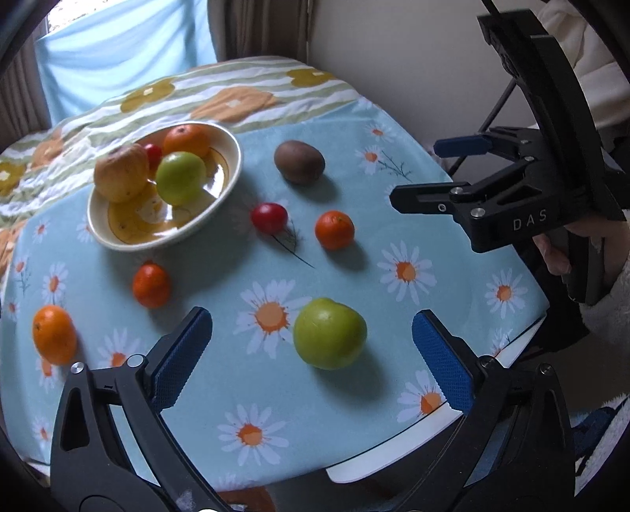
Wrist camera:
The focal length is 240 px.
Depth reading at the point at (x=119, y=214)? -> Roughly 21.4 cm from the viewpoint.
What's the depth of the green apple seen at (x=330, y=333) in this frame? -> It's about 14.0 cm away.
distance the green apple seen at (x=330, y=333) and the point at (x=377, y=90) -> About 105.3 cm apart.
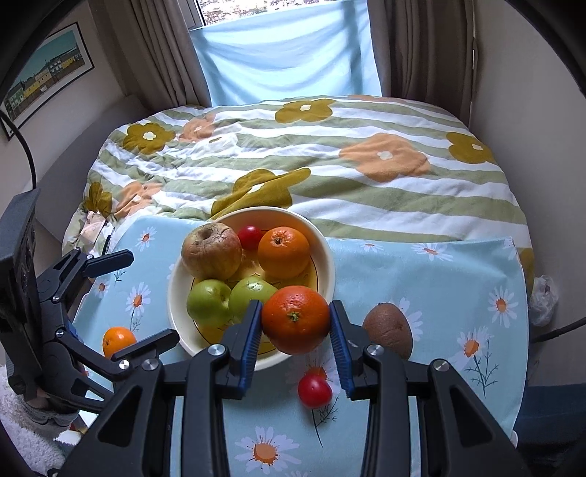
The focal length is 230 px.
Depth reading at the point at (x=231, y=418)? -> Roughly 18.4 cm from the viewpoint.
What's the depth of the point at (x=364, y=162) in this frame? -> It's about 60.9 cm away.
distance the glossy round orange seen at (x=295, y=319) and the point at (x=421, y=112) -> About 109.2 cm apart.
